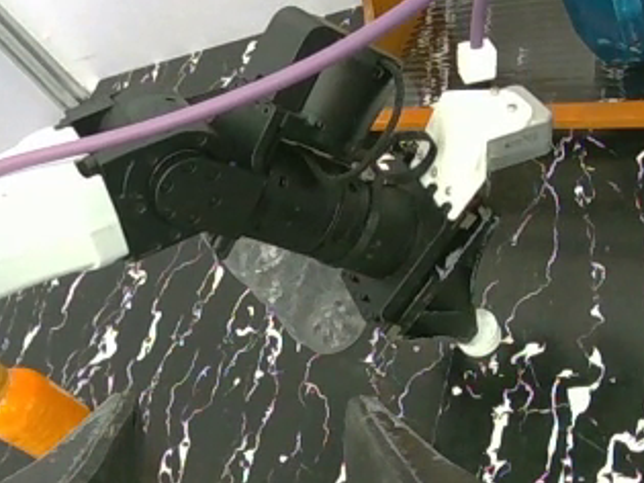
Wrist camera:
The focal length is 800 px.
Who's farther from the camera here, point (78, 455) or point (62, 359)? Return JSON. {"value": "point (62, 359)"}
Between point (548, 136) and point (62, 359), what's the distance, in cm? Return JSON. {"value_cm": 53.3}
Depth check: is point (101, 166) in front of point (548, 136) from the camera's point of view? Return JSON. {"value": true}
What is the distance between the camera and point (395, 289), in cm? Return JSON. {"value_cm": 47.6}
